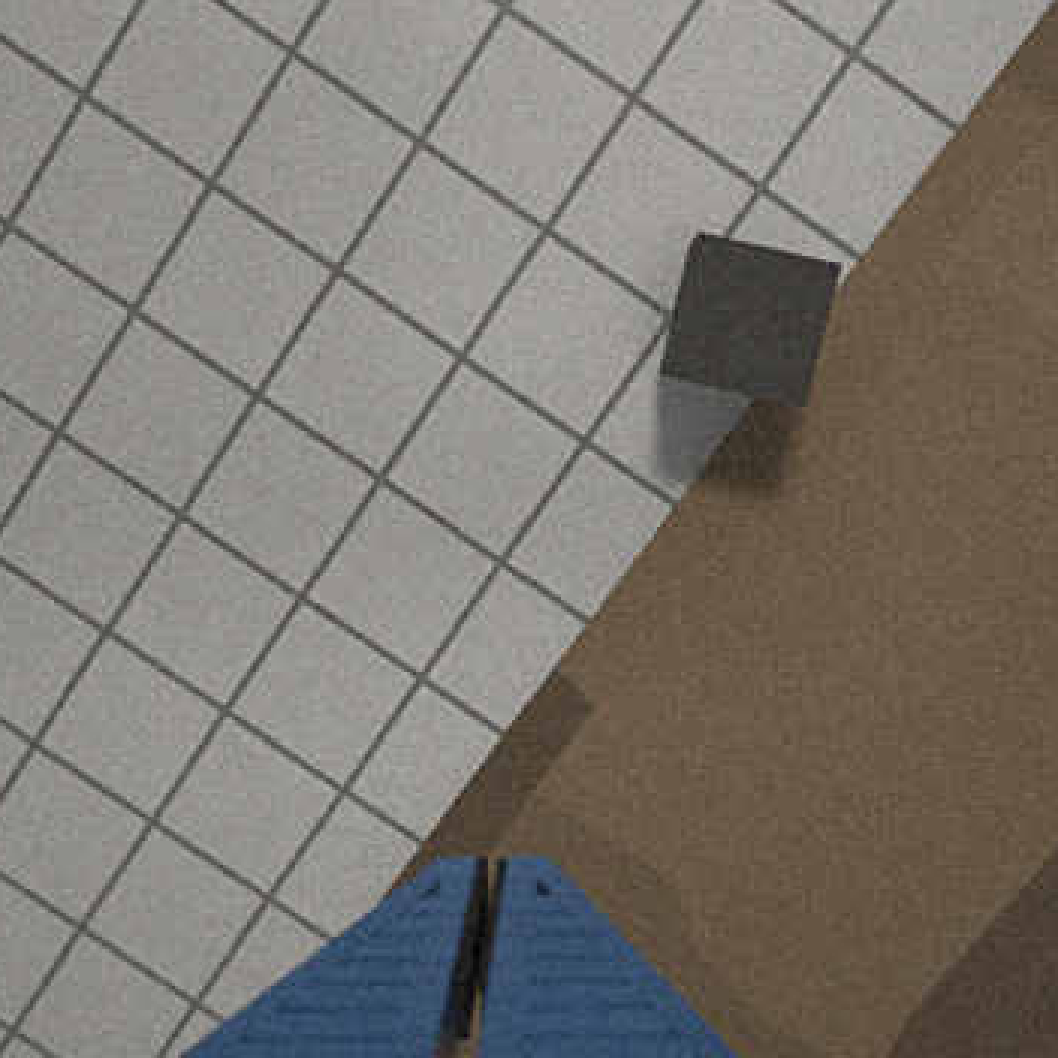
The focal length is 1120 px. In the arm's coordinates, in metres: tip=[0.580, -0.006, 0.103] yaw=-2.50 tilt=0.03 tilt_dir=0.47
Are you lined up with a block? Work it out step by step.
Block: pixel (749, 318)
Spot straight below the gripper: (555, 612)
Gap right in the image ~ 0.039 m
Gap up in the image ~ 0.064 m
Image right, in the arm's axes = (cos(yaw), sin(yaw)) = (cos(-2.50), sin(-2.50)) = (-0.801, -0.598)
Image up, in the arm's axes = (-sin(yaw), cos(yaw)) = (0.598, -0.801)
Move = gap right * image right + gap up * image up = 0.039 * (-0.801, -0.598) + 0.064 * (0.598, -0.801) = (0.007, -0.075) m
Target = tip + move = (0.580, -0.006) + (0.007, -0.075) = (0.587, -0.081) m
Distance to move = sqrt(0.007**2 + (-0.075)**2) = 0.075 m
Lined up (within 0.02 m)? 0.075 >= 0.02, so no
